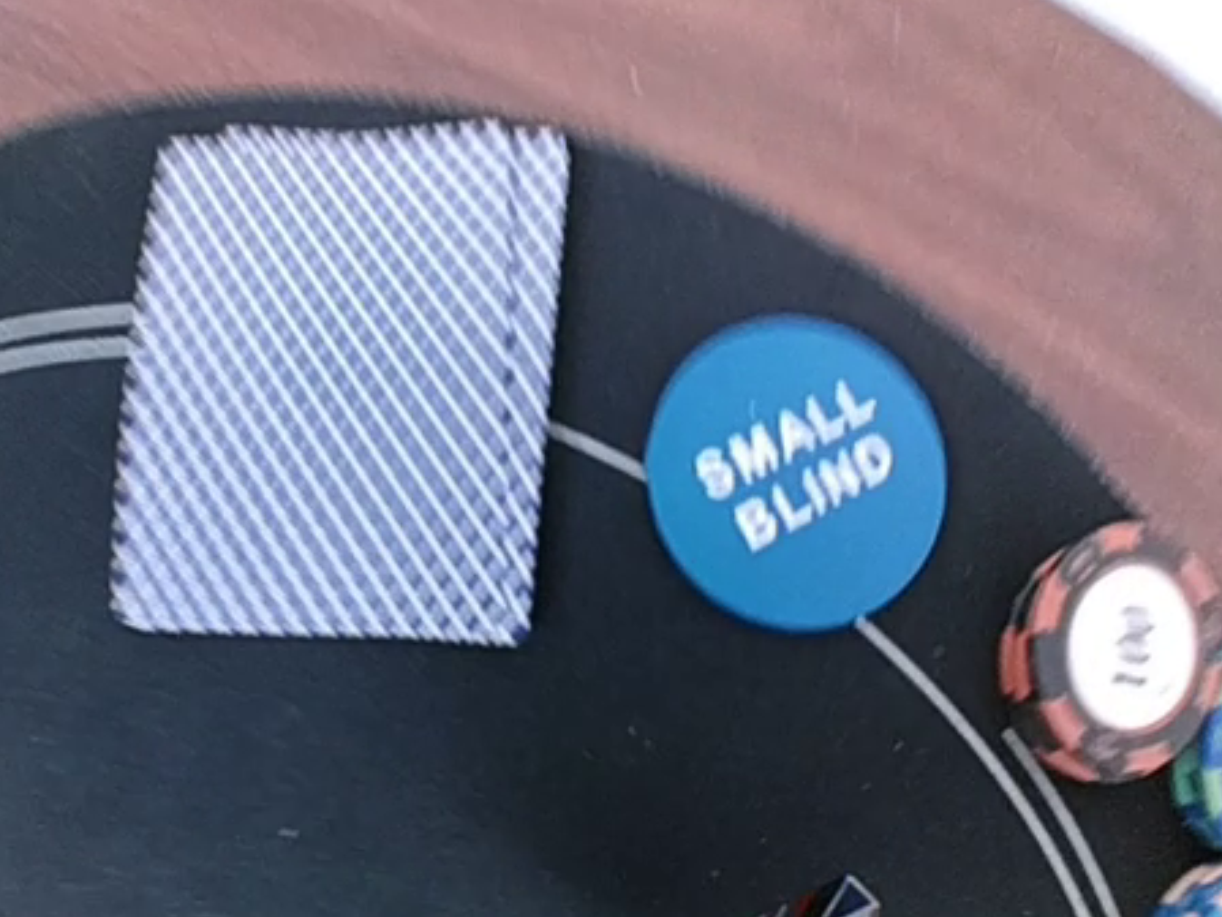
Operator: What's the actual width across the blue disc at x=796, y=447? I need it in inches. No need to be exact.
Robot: 2
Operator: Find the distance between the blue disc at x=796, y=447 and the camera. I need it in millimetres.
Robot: 138
